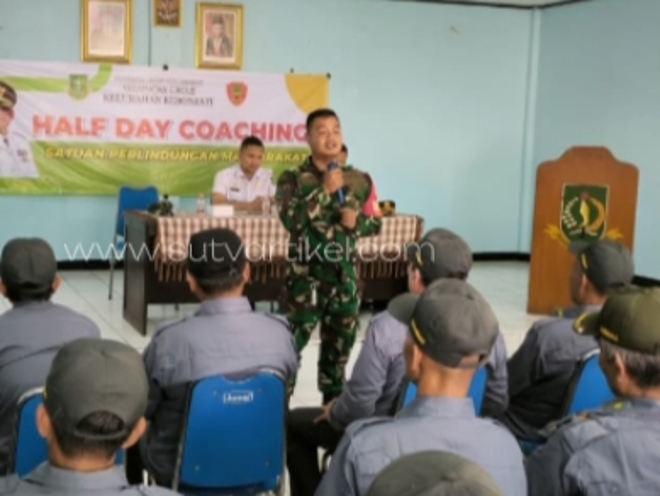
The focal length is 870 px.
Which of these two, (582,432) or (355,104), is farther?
(355,104)

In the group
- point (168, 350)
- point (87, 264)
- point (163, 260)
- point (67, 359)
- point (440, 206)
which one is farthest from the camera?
point (440, 206)

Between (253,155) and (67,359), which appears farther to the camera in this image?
(253,155)

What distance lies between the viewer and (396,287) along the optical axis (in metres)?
6.73

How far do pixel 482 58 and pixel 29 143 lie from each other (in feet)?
16.7

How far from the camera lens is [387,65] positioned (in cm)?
956

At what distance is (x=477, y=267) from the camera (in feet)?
32.7

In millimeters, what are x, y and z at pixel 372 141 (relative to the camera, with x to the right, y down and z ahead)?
(457, -1165, 9625)

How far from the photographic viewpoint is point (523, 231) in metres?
10.5

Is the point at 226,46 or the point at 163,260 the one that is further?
the point at 226,46

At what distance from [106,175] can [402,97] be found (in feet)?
11.2

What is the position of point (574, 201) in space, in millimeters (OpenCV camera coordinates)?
(1907, -364, 7018)

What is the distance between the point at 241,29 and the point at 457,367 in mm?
7543

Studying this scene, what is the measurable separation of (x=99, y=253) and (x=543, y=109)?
17.3ft

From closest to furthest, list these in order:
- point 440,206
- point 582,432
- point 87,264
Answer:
point 582,432 → point 87,264 → point 440,206

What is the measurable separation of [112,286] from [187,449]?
17.3 ft

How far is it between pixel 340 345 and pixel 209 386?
1823mm

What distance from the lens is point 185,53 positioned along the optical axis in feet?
28.1

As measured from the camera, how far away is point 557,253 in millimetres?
7018

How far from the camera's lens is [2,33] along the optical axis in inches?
311

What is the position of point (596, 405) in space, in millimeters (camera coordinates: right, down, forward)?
(823, 489, 2771)

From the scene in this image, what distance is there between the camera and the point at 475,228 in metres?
10.3

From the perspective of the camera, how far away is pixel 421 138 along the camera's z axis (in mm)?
9867
